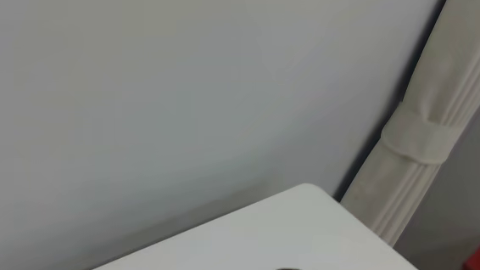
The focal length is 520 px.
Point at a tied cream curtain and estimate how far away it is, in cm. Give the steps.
Location: (421, 135)
Opposite edges: (405, 92), (466, 124)
Apparent size = sqrt((466 - 405)^2 + (124 - 92)^2) = 69 px
True size ≈ 16.0 cm
Depth = focal length * true size / apparent size = 520 * 16.0 / 69 = 120.6 cm
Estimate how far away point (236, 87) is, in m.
0.780
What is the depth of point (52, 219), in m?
0.677
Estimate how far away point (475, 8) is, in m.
1.037
